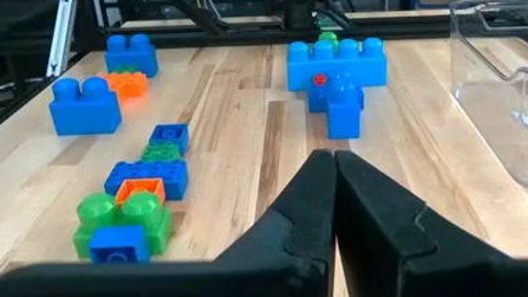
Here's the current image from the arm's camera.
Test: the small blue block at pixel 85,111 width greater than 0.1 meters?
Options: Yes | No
No

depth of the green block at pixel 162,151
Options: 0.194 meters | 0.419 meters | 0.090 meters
0.419 meters

